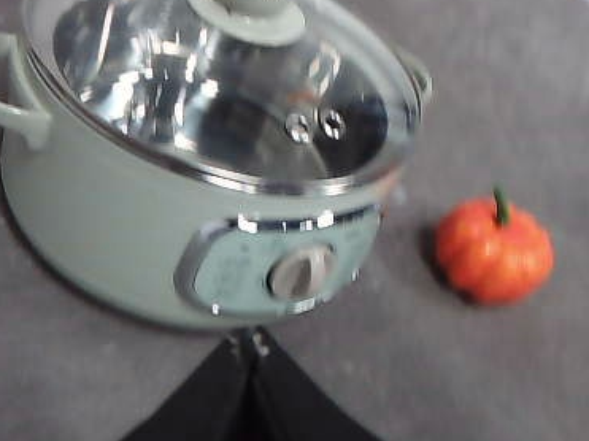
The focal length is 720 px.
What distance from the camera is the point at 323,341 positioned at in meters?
0.48

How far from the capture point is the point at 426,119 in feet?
2.35

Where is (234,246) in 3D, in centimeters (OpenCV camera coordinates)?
(-3.1, 1.3, 36.4)

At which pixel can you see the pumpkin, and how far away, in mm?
(496,253), 518 mm

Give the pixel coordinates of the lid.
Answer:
(224, 62)

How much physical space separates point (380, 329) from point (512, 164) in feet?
0.94

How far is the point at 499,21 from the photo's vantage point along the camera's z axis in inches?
37.48

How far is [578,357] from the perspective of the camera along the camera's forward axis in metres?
0.55

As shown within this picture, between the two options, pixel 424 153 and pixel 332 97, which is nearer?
pixel 332 97

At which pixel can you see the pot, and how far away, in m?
(126, 221), 0.365 m

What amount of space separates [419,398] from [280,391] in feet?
1.27

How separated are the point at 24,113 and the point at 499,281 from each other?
1.115 ft

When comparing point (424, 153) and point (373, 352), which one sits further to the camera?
point (424, 153)

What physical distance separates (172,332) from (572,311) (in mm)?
324

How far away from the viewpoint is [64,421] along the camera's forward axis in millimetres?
381

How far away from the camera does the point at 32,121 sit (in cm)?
35.6

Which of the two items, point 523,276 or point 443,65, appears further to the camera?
point 443,65

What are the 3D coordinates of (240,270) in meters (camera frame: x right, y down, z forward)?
(-0.028, 0.026, 0.377)

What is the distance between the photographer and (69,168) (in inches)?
14.40

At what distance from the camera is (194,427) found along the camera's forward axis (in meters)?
0.09
